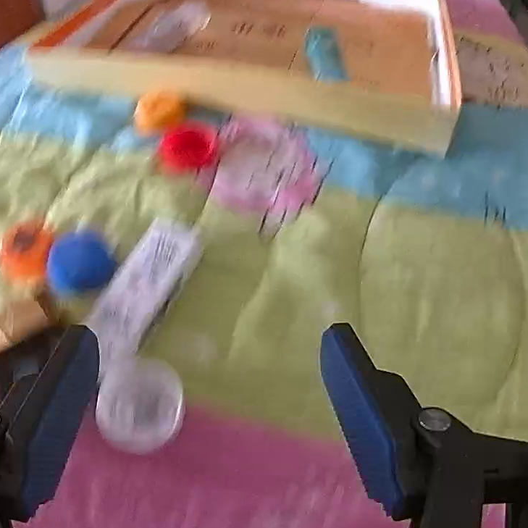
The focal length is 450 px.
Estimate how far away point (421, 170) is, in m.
0.225
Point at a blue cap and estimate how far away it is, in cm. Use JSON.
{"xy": [82, 264], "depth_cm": 18.7}
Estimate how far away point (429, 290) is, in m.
0.176
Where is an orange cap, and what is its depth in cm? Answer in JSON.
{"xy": [26, 245], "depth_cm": 19.7}
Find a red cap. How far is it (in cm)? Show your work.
Location: (187, 146)
Endpoints: (158, 147), (216, 147)
Size in the image = 216 - 158 = 58 px
Actual size ~ 3.1 cm
Distance from the camera = focal length * actual size / size in the image = 450 * 3.1 / 58 = 24.1 cm
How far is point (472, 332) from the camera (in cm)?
15.9
